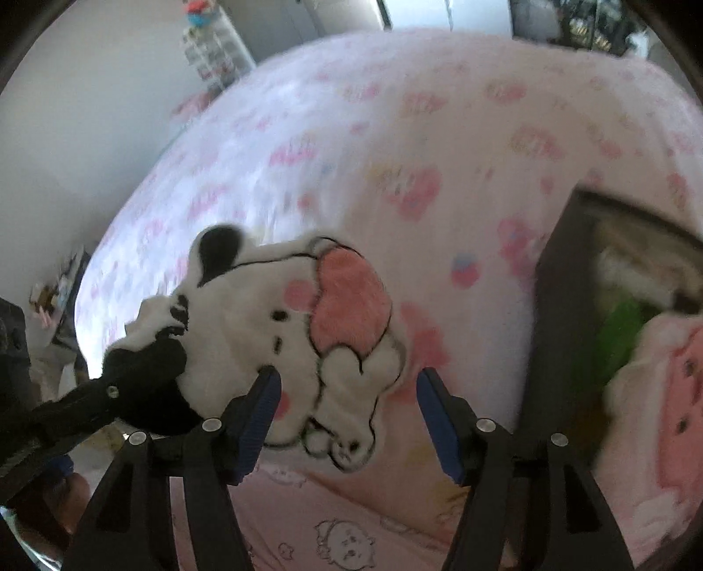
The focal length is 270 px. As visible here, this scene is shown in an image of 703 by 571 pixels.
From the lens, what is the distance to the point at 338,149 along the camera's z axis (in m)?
0.359

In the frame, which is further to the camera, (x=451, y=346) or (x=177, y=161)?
(x=177, y=161)

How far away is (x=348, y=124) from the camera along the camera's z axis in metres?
0.386

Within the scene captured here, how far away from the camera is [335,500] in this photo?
0.181 m

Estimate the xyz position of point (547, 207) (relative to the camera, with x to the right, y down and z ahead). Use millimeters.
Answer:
(221, -104, 227)

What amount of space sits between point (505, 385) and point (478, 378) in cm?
2.4

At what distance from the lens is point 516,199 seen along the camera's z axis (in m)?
0.243

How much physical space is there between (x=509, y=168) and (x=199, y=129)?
2.877ft

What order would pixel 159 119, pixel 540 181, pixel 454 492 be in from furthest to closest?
pixel 159 119, pixel 540 181, pixel 454 492

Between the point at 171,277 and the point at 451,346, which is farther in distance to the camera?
the point at 171,277

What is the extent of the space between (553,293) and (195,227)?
469mm

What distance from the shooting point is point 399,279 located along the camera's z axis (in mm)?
248

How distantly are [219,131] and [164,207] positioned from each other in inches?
11.13

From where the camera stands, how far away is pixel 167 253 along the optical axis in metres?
0.381

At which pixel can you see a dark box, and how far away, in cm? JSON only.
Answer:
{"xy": [567, 307], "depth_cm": 13.1}

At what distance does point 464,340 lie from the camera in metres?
0.209

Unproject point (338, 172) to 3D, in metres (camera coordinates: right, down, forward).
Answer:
(-0.013, -0.172, 0.335)

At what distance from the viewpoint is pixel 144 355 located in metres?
0.088
